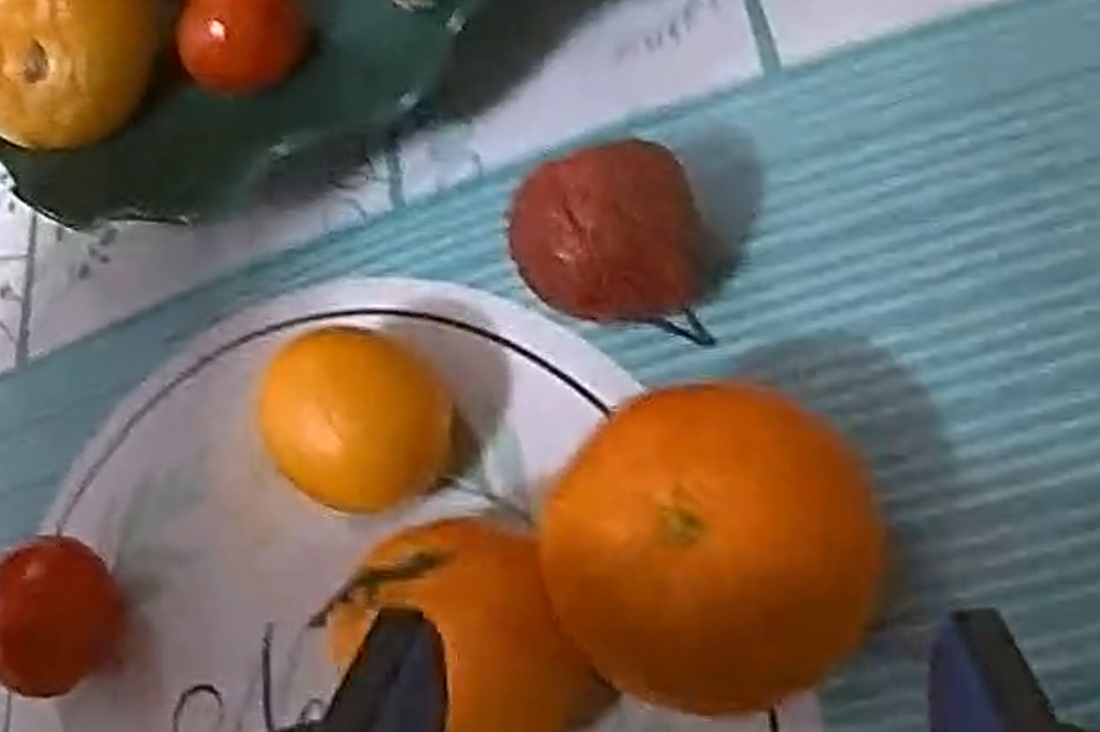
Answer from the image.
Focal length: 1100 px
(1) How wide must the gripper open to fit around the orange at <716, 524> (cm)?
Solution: 4.5 cm
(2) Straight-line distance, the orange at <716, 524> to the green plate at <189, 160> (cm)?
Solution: 16.6 cm
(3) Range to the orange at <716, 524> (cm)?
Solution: 13.4 cm
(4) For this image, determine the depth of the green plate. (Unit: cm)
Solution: 23.1 cm
